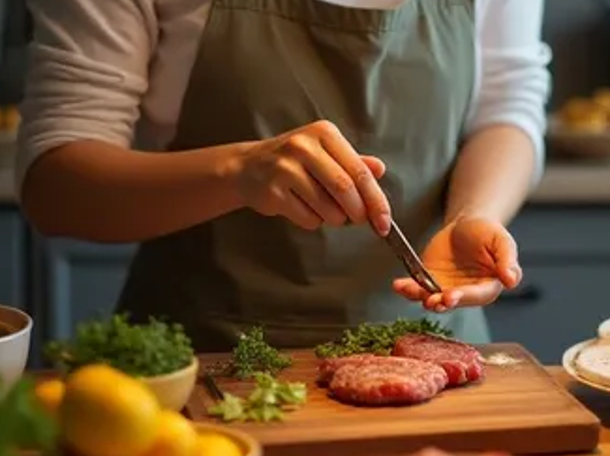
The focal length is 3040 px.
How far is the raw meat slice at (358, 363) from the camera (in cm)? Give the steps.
Edge pixels: (319, 384), (389, 356)
Actual size ≈ 4.9 cm
Apparent size = √((389 - 319)² + (384 - 356)²) = 75 px
Distance from the camera = focal length · actual size / apparent size = 3040 · 4.9 / 75 = 198.6 cm
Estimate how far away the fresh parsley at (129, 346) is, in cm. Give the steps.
Edge pixels: (47, 345), (195, 355)
Actual size ≈ 8.8 cm
Apparent size = √((195 - 47)² + (355 - 345)²) = 148 px
Distance from the camera = focal length · actual size / apparent size = 3040 · 8.8 / 148 = 180.8 cm
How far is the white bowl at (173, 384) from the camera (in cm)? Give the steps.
Edge pixels: (143, 382), (198, 360)
Actual size ≈ 3.5 cm
Apparent size = √((198 - 143)² + (382 - 360)²) = 59 px
Distance from the camera = focal length · actual size / apparent size = 3040 · 3.5 / 59 = 180.3 cm
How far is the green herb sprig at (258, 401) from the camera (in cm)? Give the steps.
Edge pixels: (211, 405), (304, 404)
Actual size ≈ 5.7 cm
Apparent size = √((304 - 211)² + (405 - 404)²) = 93 px
Distance from the camera = focal length · actual size / apparent size = 3040 · 5.7 / 93 = 186.3 cm
